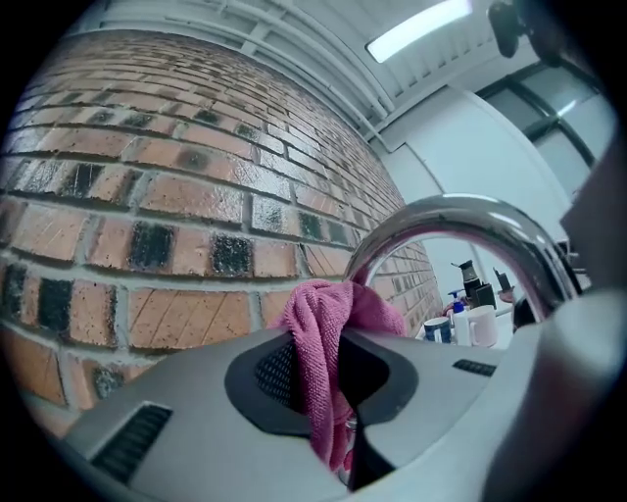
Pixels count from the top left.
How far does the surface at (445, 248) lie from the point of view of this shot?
1.008 m.
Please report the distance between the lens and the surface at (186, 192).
0.125 m.
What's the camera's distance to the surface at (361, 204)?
0.428 m.
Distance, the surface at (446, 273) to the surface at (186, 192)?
1.523 m.
